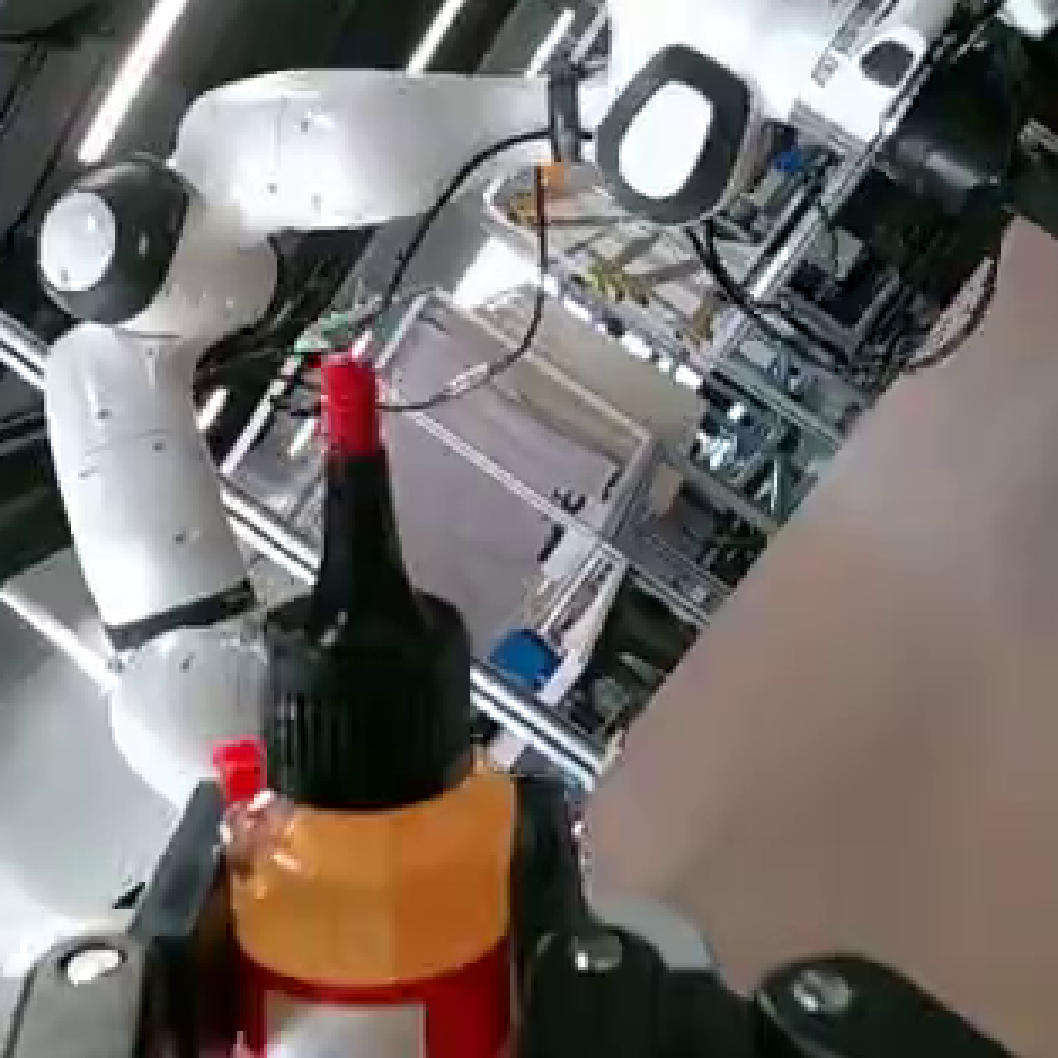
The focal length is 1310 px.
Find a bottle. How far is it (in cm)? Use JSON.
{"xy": [370, 873], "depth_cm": 12.0}
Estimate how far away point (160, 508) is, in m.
0.873
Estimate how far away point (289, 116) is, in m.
0.801
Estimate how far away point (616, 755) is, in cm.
147.5
